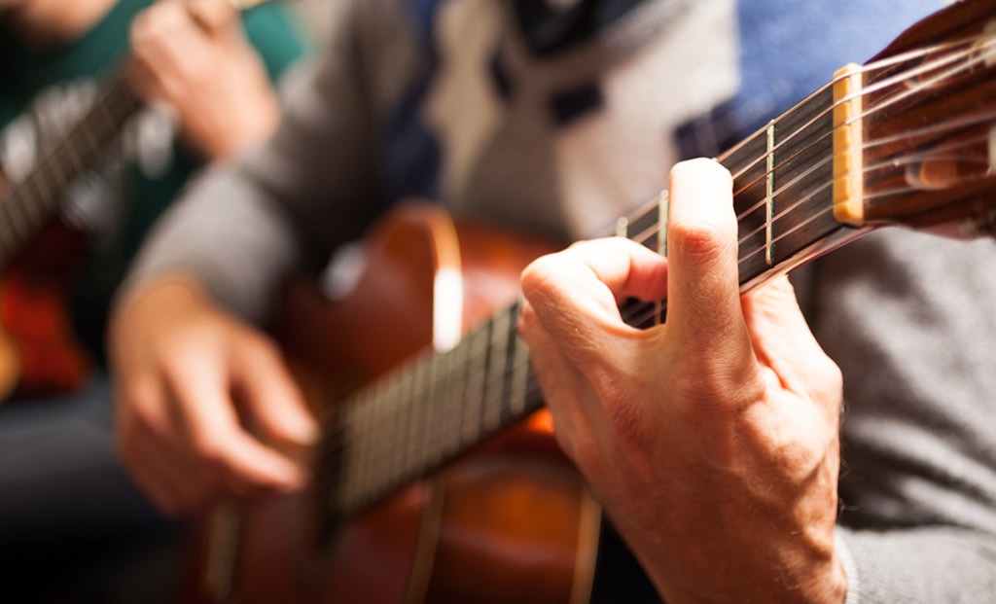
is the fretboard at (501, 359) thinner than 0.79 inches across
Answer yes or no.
No
